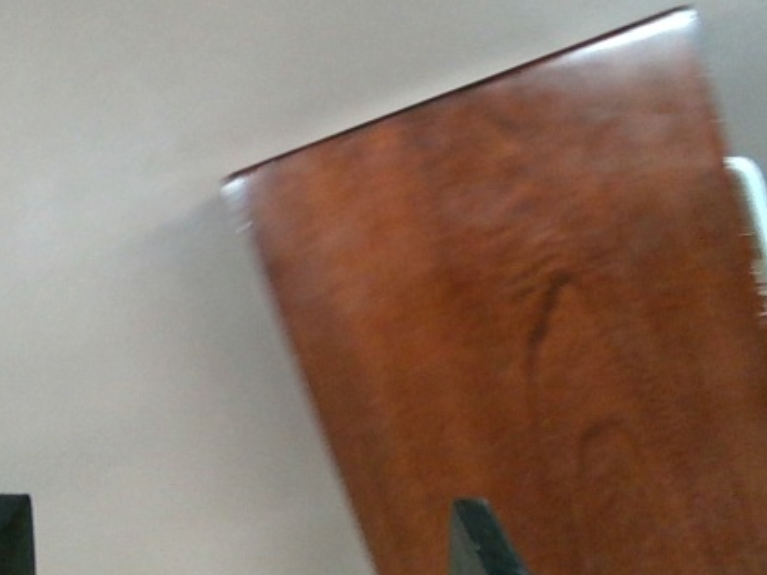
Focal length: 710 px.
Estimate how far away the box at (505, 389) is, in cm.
38.9
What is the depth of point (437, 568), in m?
0.426
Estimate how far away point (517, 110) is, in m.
0.374
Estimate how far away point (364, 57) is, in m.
0.583
